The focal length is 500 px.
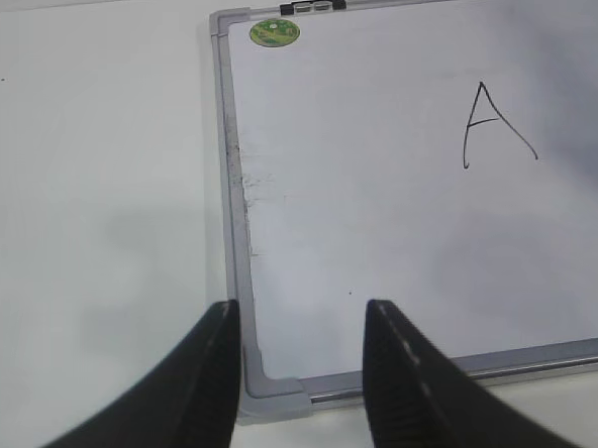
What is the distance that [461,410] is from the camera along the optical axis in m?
0.075

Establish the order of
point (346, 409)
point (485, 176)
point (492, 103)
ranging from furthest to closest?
point (492, 103)
point (485, 176)
point (346, 409)

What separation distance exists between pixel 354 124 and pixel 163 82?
20.3 cm

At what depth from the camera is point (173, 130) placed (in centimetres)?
45.7

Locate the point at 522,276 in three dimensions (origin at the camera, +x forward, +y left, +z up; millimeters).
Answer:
(348, -154, -36)

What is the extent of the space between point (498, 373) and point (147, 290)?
0.238 m

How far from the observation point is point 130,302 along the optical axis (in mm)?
352

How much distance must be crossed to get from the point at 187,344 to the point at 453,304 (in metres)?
0.273

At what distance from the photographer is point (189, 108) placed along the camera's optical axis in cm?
47.4

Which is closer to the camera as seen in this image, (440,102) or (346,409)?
(346,409)

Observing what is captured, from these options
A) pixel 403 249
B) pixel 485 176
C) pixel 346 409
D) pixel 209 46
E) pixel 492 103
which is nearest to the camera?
pixel 346 409

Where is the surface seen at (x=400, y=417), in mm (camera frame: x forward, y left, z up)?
(88, -18, -33)

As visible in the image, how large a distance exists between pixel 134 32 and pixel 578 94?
462 mm

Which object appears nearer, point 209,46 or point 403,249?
point 403,249

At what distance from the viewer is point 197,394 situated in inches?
3.16

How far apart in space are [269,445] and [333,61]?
36.4 cm

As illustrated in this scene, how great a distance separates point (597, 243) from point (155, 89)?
16.12 inches

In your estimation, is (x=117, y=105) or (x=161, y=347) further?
(x=117, y=105)

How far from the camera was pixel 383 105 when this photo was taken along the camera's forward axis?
45.8 cm

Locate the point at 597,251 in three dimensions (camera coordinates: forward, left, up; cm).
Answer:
(35.9, -21.1, -1.9)

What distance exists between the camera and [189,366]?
0.286 feet

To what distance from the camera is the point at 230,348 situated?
0.105 m

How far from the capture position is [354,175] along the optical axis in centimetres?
40.8
